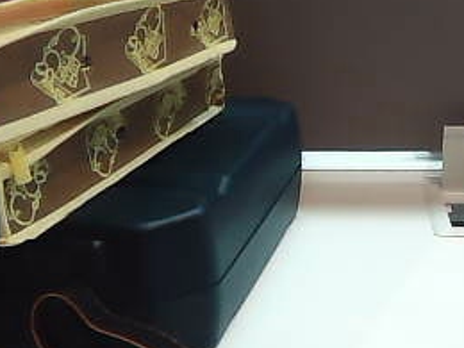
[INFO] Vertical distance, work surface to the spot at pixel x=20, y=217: 10.0cm.
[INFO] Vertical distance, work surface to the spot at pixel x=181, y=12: 17.3cm.
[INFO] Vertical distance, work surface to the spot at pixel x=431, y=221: 0.0cm.
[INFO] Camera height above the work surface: 24.4cm.
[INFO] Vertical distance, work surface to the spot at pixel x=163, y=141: 9.5cm.
